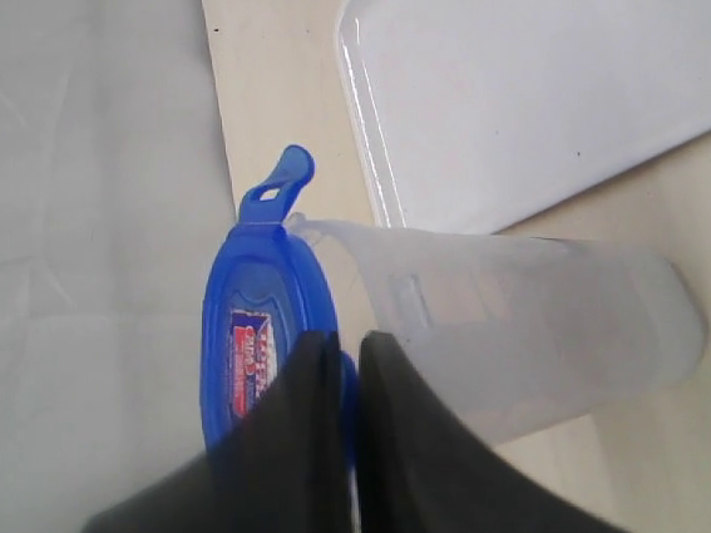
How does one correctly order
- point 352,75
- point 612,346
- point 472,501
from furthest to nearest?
1. point 352,75
2. point 612,346
3. point 472,501

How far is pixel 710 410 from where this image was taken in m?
0.247

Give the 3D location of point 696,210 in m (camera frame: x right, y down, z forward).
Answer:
(0.136, -0.023, 0.247)

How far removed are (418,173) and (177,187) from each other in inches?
10.83

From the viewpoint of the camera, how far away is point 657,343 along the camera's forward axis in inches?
9.01

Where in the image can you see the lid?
(253, 307)

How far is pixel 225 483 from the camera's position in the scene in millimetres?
66

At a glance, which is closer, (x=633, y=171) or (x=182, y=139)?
(x=633, y=171)

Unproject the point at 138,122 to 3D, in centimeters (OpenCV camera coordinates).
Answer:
(-19.8, -13.2, 56.2)

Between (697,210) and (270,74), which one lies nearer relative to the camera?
(697,210)

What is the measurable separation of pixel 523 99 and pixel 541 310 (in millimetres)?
155

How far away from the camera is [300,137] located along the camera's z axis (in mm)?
484

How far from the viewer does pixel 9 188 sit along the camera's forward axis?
489 mm

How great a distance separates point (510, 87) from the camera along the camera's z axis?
1.036 ft

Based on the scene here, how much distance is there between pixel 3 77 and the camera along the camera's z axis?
1.674ft

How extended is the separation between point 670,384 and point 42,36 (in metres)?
0.550

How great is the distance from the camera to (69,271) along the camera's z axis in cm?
49.5

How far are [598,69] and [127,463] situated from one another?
0.421 m

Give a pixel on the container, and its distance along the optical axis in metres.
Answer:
(548, 327), 0.192 metres

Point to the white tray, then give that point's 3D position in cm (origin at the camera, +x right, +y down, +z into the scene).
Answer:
(548,83), at (9.4, -8.9, 29.7)
